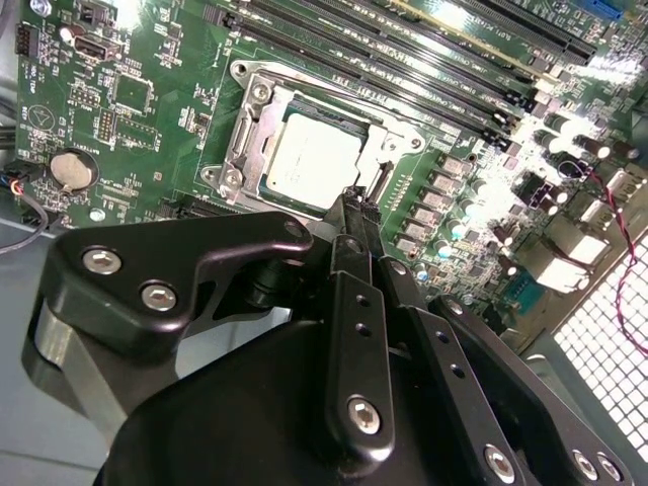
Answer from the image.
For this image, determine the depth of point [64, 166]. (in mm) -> Approximately 202mm.
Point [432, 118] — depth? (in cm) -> 20.1cm from the camera.
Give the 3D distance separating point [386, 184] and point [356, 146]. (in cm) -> My estimate is 2.7cm.
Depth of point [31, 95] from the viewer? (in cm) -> Depth: 19.1cm.
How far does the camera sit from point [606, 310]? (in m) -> It's about 0.203m away.
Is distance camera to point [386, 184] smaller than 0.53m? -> Yes
